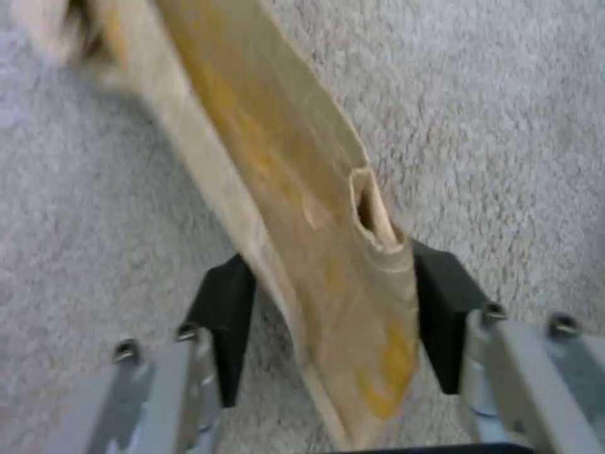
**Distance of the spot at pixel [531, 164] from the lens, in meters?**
0.157

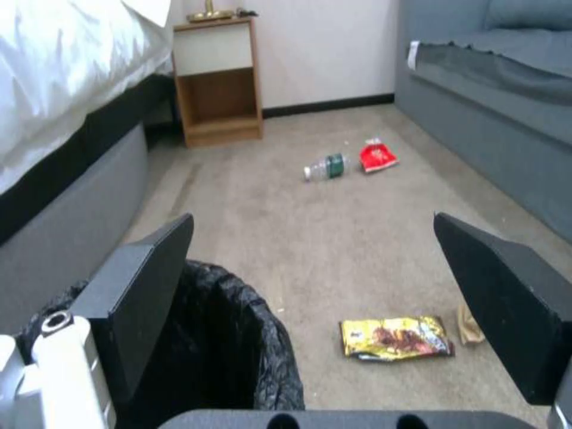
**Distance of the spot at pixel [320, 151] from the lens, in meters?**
1.317

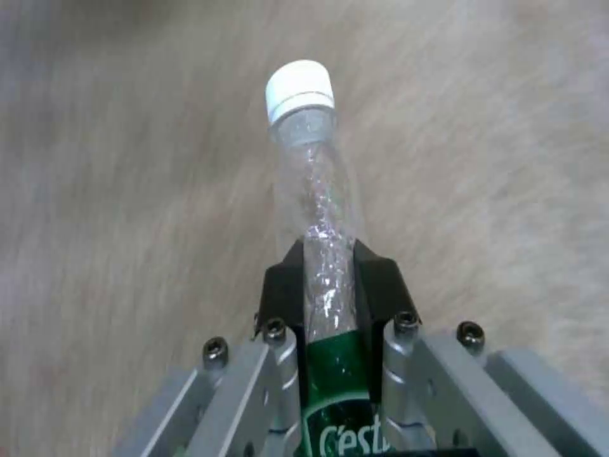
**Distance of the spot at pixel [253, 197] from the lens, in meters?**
0.211

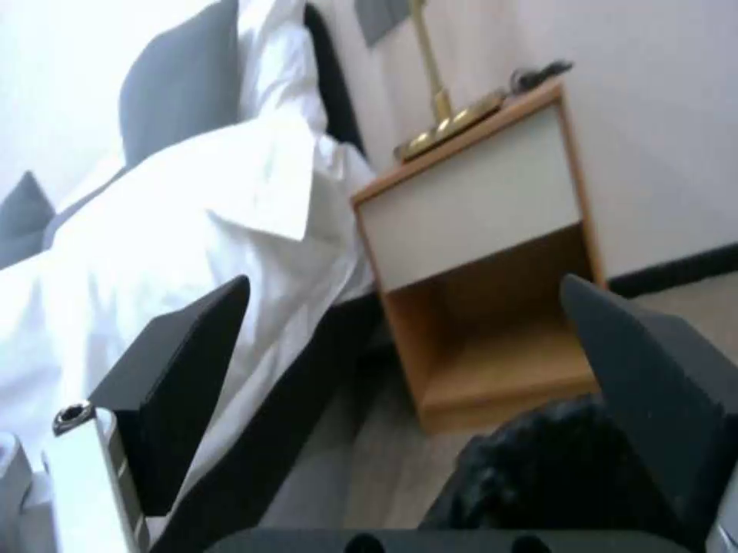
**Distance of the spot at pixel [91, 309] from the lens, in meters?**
0.358

